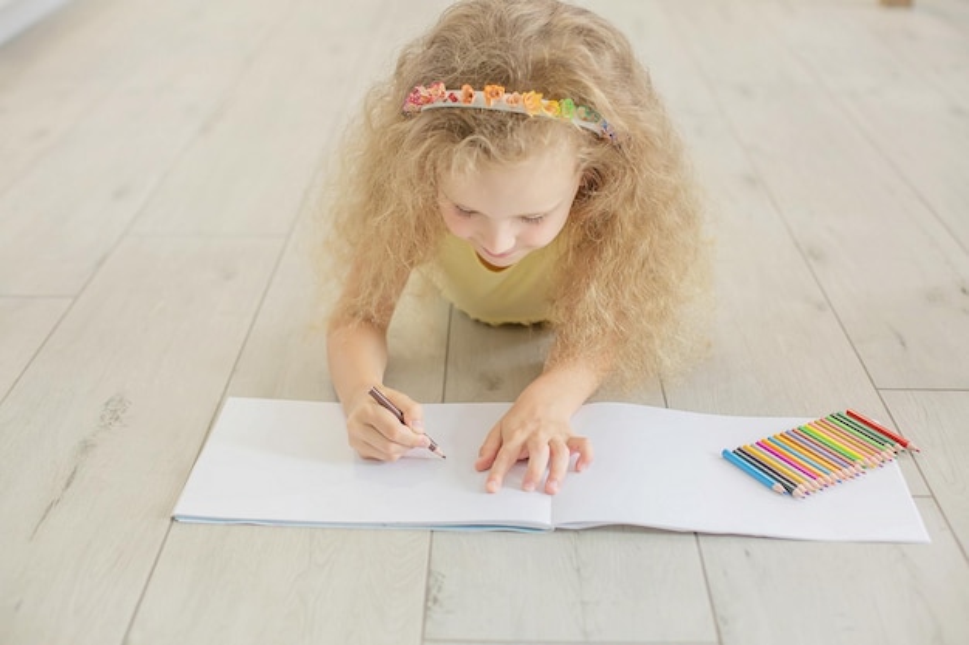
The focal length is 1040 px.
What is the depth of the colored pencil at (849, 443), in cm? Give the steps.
Opposite edges: (813, 424), (875, 456)
True size across the line of sight ~ 7.9 cm
Apparent size = sqrt((875 - 813)**2 + (456 - 424)**2) = 70 px
Distance from the camera = focal length * true size / apparent size = 1040 * 7.9 / 70 = 117.4 cm
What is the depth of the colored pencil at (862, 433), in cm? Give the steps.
Opposite edges: (829, 414), (899, 453)
True size across the line of sight ~ 9.2 cm
Apparent size = sqrt((899 - 829)**2 + (453 - 414)**2) = 80 px
Distance from the camera = focal length * true size / apparent size = 1040 * 9.2 / 80 = 119.6 cm
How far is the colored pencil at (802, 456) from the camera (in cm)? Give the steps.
Opposite edges: (758, 441), (829, 482)
True size across the line of sight ~ 9.1 cm
Apparent size = sqrt((829 - 758)**2 + (482 - 441)**2) = 82 px
Distance from the camera = focal length * true size / apparent size = 1040 * 9.1 / 82 = 115.4 cm
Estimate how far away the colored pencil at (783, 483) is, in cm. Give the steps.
Opposite edges: (732, 449), (797, 496)
True size across the line of sight ~ 8.7 cm
Apparent size = sqrt((797 - 732)**2 + (496 - 449)**2) = 80 px
Distance from the camera = focal length * true size / apparent size = 1040 * 8.7 / 80 = 113.1 cm
